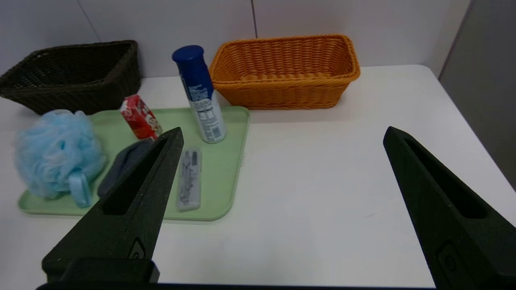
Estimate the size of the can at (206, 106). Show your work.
Real size ≈ 17.5 cm
Opposite edges: (184, 46), (220, 141)
Size in pixels = √((220 − 184)² + (141 − 46)²) = 102 px
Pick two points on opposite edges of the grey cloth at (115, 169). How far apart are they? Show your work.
Real size ≈ 10.9 cm
Opposite edges: (99, 186), (146, 138)
Size in pixels = √((146 − 99)² + (186 − 138)²) = 67 px
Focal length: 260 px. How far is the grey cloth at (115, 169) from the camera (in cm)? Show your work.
Depth = focal length × real size / size in pixels = 260 × 10.9 / 67 = 42.3 cm
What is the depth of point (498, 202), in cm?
35.4
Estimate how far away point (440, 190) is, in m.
0.079
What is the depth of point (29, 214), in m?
0.434
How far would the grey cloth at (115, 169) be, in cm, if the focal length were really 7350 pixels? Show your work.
Depth = focal length × real size / size in pixels = 7350 × 10.9 / 67 = 1195.7 cm
